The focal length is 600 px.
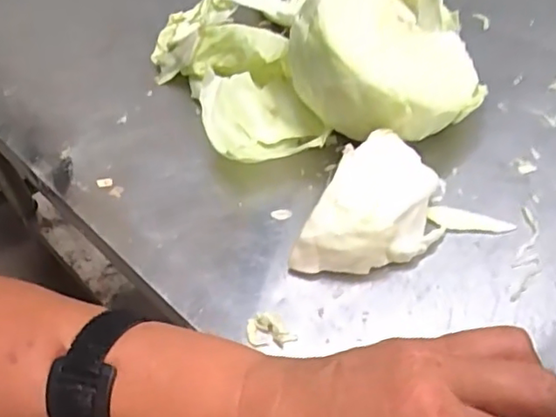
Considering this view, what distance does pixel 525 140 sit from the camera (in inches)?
17.71

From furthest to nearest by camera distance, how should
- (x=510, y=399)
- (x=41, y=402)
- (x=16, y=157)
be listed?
(x=16, y=157) > (x=41, y=402) > (x=510, y=399)

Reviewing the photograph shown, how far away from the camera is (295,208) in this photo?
0.399 metres

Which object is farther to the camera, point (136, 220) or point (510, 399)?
point (136, 220)

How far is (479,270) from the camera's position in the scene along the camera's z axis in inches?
14.70

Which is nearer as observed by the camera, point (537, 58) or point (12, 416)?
point (12, 416)

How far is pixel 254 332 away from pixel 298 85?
6.64 inches

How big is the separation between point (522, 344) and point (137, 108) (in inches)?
12.72

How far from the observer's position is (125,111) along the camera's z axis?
0.458m

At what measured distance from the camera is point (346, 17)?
40.0 centimetres

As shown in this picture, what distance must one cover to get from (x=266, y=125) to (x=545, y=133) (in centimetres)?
19.4

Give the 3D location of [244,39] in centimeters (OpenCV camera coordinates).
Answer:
(-2.6, -12.0, 45.0)

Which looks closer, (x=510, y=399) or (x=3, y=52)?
(x=510, y=399)

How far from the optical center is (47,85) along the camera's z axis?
484mm

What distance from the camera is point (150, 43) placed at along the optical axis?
52.0cm

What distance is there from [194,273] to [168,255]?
23 millimetres

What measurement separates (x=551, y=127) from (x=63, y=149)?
348 mm

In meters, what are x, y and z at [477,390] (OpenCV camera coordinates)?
(0.077, 0.072, 0.243)

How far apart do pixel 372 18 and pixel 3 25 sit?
351 millimetres

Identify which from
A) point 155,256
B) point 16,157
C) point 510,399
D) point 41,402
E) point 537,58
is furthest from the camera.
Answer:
point 537,58

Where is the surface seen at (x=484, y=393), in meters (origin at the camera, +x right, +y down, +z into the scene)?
(0.080, 0.074, 0.243)

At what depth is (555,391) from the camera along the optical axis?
24.0cm

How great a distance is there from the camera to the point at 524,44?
0.526 meters
